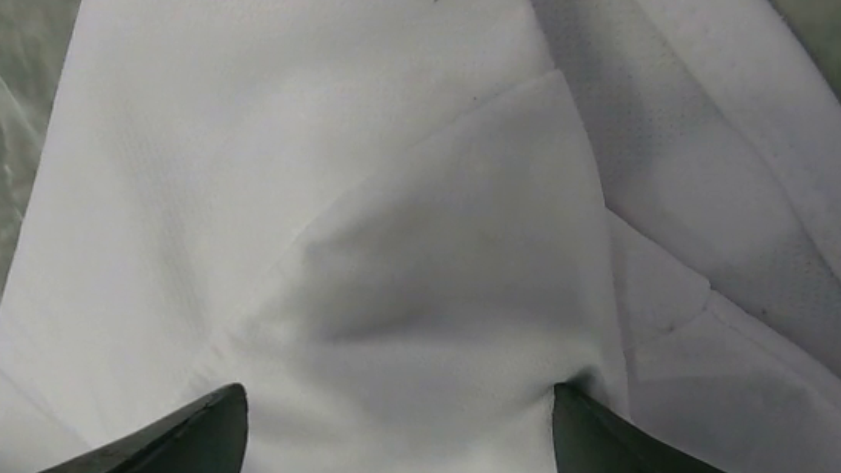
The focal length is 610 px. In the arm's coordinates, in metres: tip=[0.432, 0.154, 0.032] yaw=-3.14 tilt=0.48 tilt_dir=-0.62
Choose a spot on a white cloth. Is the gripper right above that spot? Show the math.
White cloth: pixel (319, 188)
Going straight down, the gripper lands at: (403, 390)
Error right in the image: about -0.021 m
Error up in the image: about 0.049 m
Image right, in the arm's axes = (cos(yaw), sin(yaw)) = (cos(-3.14), sin(-3.14)) = (-1.000, -0.002)
Image up, in the arm's axes = (-sin(yaw), cos(yaw)) = (0.002, -1.000)
Move = error right * image right + error up * image up = -0.021 * (-1.000, -0.002) + 0.049 * (0.002, -1.000) = (0.021, -0.049) m
New position = tip + move = (0.432, 0.154) + (0.021, -0.049) = (0.453, 0.105) m
Length of the move = sqrt(0.021^2 + (-0.049)^2) = 0.053 m
Lined up (within 0.02 m)? 0.053 >= 0.02, so no
